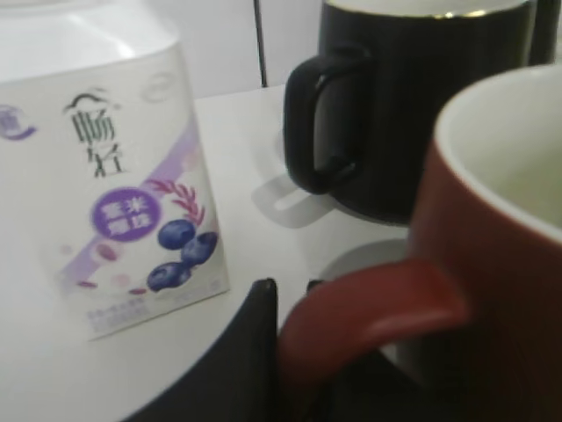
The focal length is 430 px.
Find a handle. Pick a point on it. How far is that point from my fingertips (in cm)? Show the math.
Where the fingertips would meet: at (291, 323), depth ≈ 12.0 cm
Handle: at (344, 312), depth ≈ 7.2 cm
Ahead = object depth − fingertip depth = 7.2 − 12.0 = -4.8 cm
Right of the fingertips ≈ 0.8 cm
Down from the fingertips ≈ -1.6 cm
Distance = √(ahead² + right² + down²) = √((-4.8)² + 0.8² + (-1.6)²) = 5.1 cm
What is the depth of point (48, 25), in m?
0.103
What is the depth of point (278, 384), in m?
0.081
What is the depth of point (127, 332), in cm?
15.2
